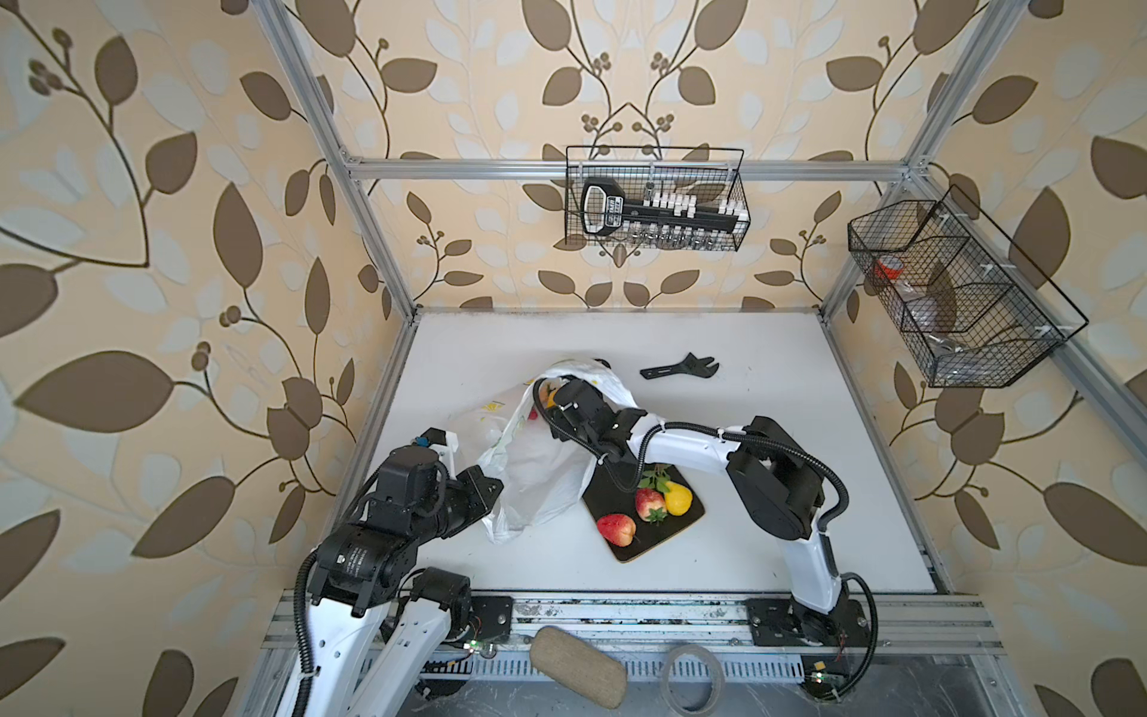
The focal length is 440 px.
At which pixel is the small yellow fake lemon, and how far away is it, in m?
(680, 499), 0.838 m
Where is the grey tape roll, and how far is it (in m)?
(715, 668), 0.722 m
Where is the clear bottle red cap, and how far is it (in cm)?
(941, 345), 73.3 cm
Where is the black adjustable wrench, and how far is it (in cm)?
(704, 367), 109.5 cm
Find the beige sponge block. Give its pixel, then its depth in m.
(564, 657), 0.689 m
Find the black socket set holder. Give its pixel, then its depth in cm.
(606, 207), 85.5 cm
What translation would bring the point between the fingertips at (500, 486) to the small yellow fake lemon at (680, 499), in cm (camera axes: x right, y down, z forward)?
31.3, 6.6, 14.2
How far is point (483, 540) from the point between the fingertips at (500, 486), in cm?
8.7
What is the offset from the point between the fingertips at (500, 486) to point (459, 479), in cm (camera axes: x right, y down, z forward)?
-3.8, -3.7, -9.2
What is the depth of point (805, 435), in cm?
98.3
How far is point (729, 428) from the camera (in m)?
0.568
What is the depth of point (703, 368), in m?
1.094
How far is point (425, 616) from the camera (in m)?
0.623
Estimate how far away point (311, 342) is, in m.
0.871
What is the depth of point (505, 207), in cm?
102.1
